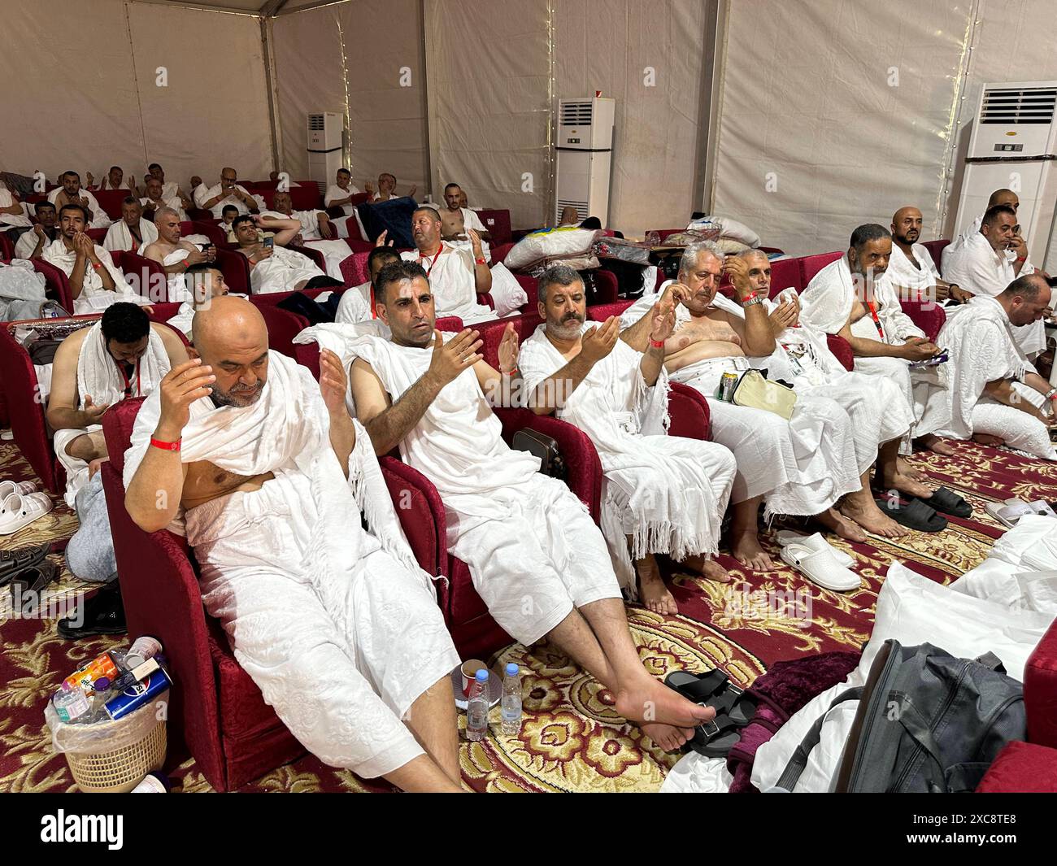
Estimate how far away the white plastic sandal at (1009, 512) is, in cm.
363.7
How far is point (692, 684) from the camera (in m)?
2.40
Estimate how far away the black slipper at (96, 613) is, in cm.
276.2
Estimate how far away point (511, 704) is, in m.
2.40
